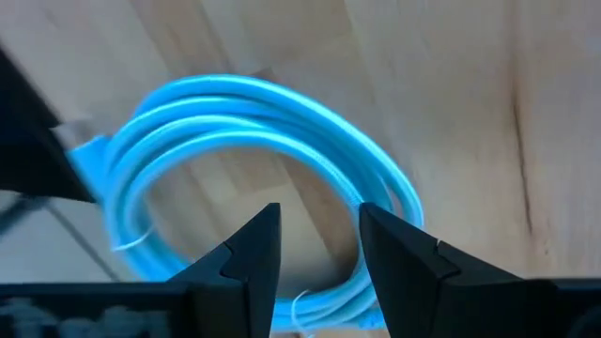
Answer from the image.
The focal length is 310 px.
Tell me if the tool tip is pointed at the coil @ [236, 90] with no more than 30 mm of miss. no
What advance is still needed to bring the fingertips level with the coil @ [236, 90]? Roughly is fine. ~22 mm
